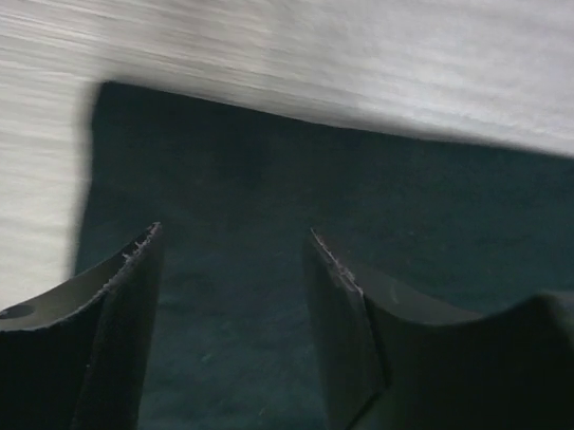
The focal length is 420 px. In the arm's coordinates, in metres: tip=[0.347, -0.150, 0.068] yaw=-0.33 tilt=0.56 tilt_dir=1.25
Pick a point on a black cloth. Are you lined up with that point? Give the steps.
Black cloth: at (475, 225)
Going straight down, the gripper lands at: (237, 185)
Gap right in the picture ≈ 0.121 m
Gap up in the picture ≈ -0.020 m
Picture right, in the arm's axes = (cos(yaw), sin(yaw)) = (cos(-0.33), sin(-0.33)) = (0.946, -0.324)
Picture up, in the arm's axes = (-sin(yaw), cos(yaw)) = (0.324, 0.946)
Move = gap right · picture right + gap up · picture up = 0.121 · (0.946, -0.324) + (-0.020) · (0.324, 0.946) = (0.108, -0.058) m
New position = tip + move = (0.347, -0.150) + (0.108, -0.058) = (0.455, -0.208) m
Distance to move = √(0.108² + (-0.058)²) = 0.123 m
Lined up (within 0.02 m)? 0.123 ≥ 0.02, so no
